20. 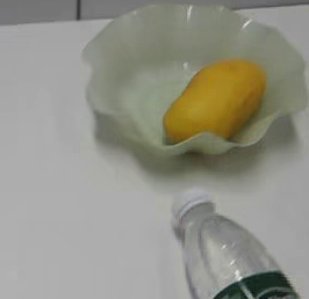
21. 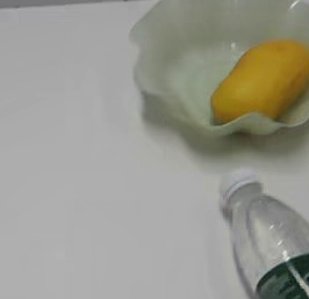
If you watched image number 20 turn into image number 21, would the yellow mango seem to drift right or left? right
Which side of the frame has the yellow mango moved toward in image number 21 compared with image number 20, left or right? right
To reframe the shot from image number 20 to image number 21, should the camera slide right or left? left
